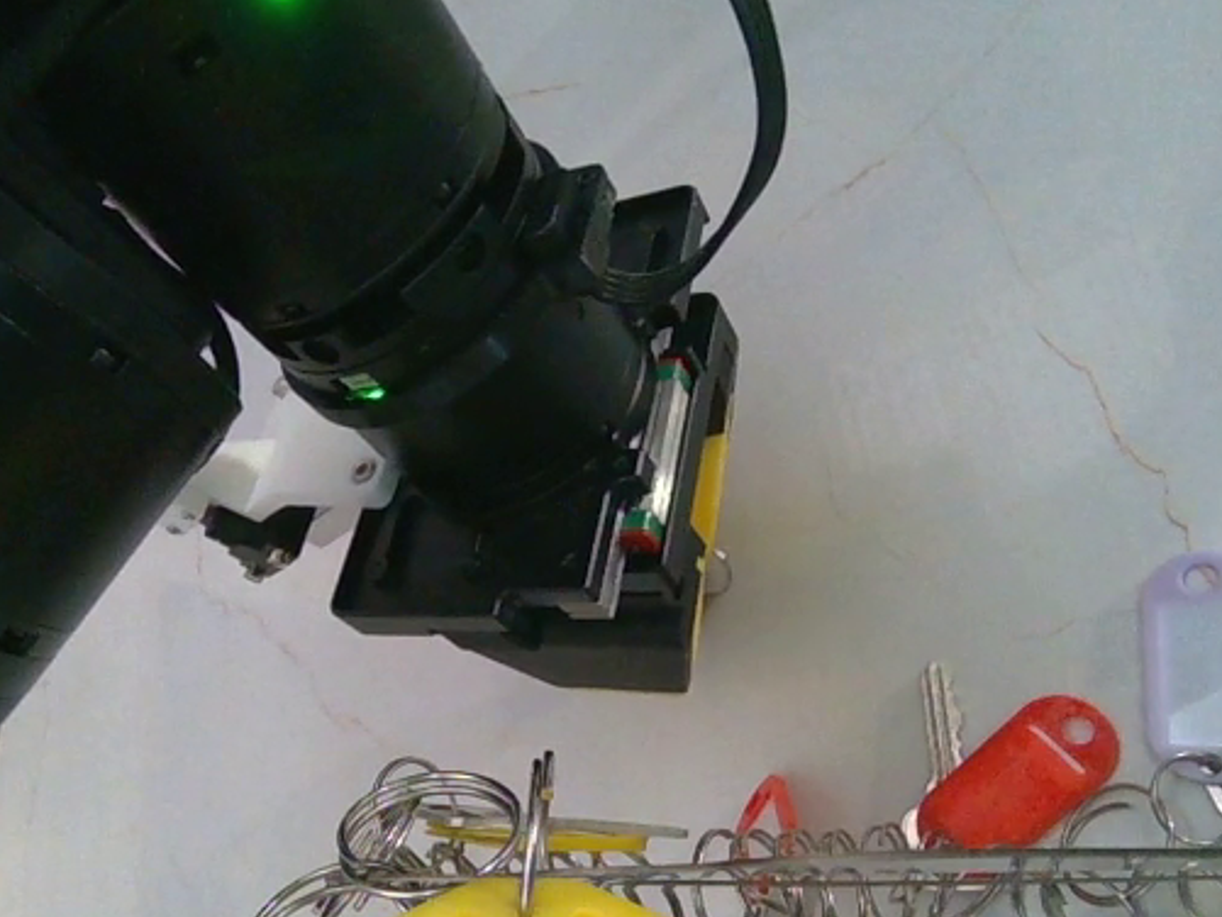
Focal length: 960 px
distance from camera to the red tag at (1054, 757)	8 inches.
